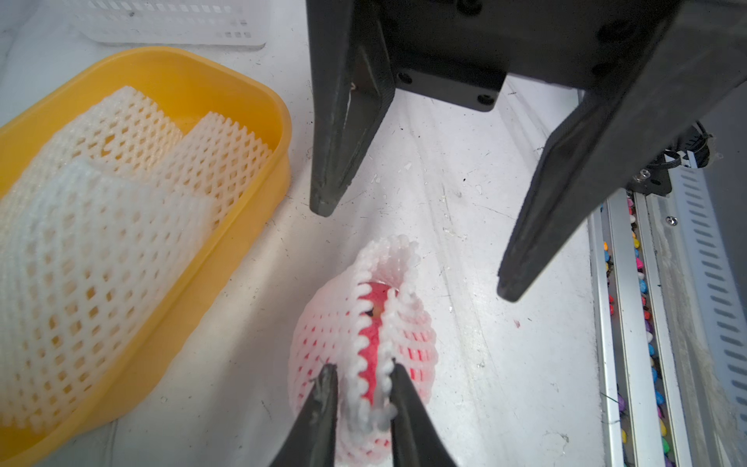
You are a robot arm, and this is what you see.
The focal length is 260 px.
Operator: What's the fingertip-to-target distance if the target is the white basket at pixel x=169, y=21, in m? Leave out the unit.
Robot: 0.377
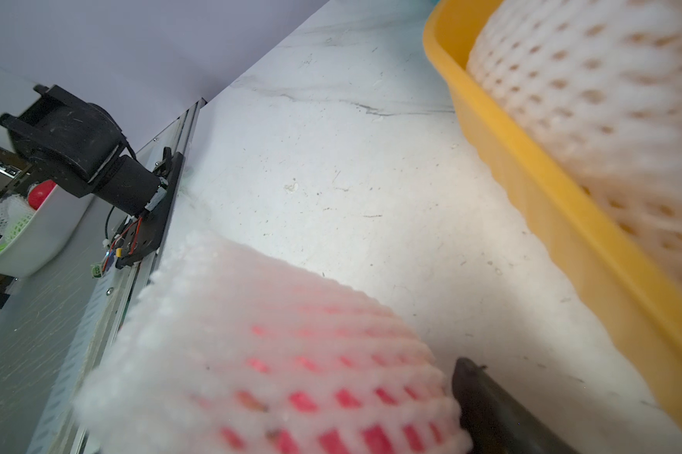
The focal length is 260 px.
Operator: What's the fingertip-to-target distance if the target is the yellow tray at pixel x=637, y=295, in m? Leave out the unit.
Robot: 0.083
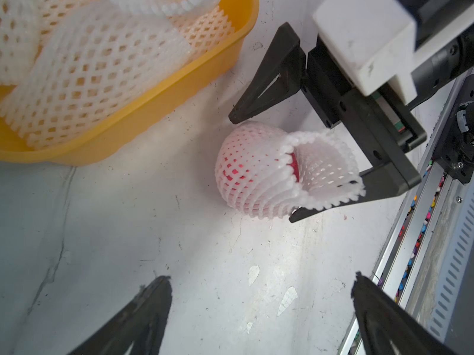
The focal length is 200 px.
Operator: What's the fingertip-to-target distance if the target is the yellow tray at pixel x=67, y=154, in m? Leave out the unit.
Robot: 0.147
